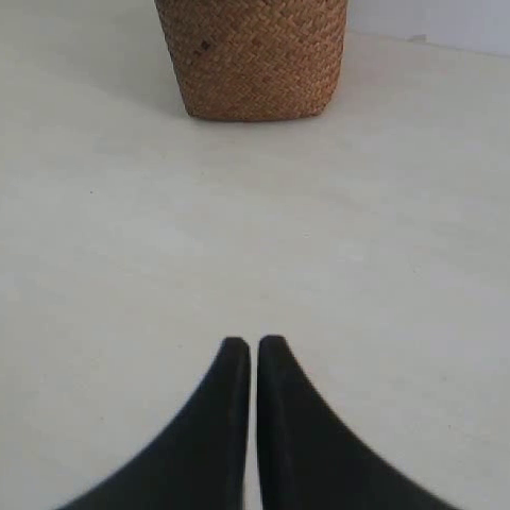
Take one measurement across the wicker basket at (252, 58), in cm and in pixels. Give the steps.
Real size ≈ 18.1 cm
Edge pixels: (172, 60), (340, 60)
Size in the image = 340 - 172 = 168 px
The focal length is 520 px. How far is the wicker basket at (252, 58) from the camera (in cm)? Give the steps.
Distance = focal length · real size / size in the image = 520 · 18.1 / 168 = 56.0 cm
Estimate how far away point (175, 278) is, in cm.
46.3
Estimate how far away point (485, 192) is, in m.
0.498
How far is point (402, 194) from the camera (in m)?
0.507
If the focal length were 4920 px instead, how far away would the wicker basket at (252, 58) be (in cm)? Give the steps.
Distance = focal length · real size / size in the image = 4920 · 18.1 / 168 = 530.1 cm
